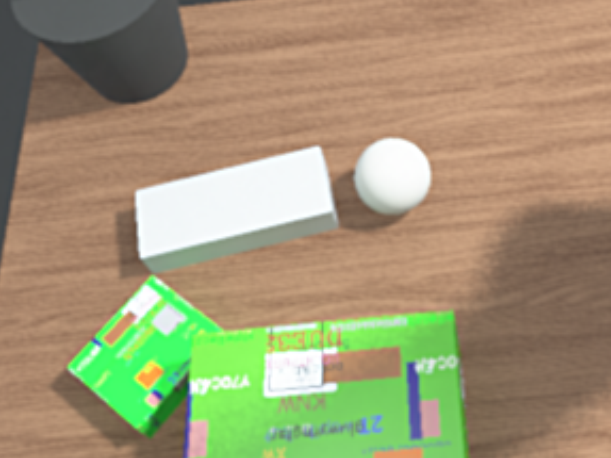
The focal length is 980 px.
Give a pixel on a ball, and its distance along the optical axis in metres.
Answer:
(392, 175), 0.704 metres

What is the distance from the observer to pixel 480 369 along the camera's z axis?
2.242 ft

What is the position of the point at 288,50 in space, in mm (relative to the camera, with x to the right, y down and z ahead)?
(-15, -154, 842)

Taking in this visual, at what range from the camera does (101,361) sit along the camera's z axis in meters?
0.717

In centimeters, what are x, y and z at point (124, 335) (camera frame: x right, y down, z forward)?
(-12.6, 7.4, 72.2)

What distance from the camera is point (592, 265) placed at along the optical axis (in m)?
0.699

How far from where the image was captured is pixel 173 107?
0.838m

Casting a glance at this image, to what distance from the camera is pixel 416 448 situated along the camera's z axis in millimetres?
603

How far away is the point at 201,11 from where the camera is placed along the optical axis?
88.1cm

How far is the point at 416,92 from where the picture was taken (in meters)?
0.796

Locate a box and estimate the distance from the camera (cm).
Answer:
[326,414], 62.5 cm

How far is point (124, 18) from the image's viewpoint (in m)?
0.744
